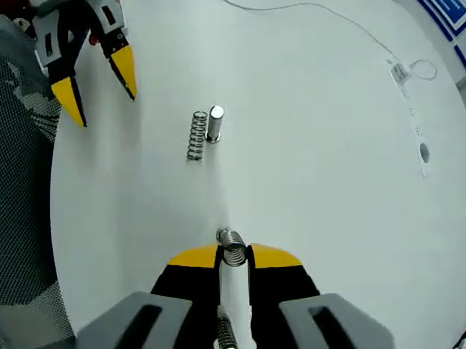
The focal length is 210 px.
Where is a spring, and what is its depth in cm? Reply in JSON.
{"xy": [199, 118], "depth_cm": 22.4}
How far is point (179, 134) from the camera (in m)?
0.220
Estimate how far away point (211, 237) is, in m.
0.191
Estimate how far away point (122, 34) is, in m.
0.152
